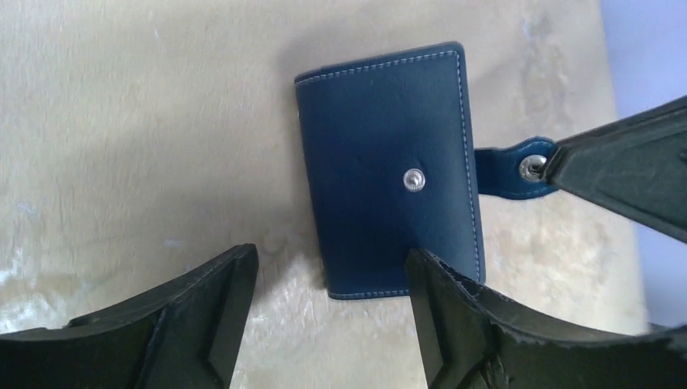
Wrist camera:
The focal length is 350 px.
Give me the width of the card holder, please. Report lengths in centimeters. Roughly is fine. 7
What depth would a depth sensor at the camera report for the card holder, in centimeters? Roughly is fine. 14
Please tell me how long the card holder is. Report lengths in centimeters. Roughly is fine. 10
